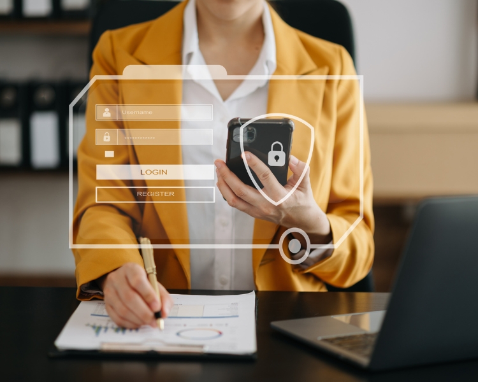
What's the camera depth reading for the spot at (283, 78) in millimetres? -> 1084 mm.
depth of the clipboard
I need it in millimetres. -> 814 mm.
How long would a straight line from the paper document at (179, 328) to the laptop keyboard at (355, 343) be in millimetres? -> 209 mm.
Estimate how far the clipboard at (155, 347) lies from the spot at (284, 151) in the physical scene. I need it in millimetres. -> 325 mm.
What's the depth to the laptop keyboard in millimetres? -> 822 mm.
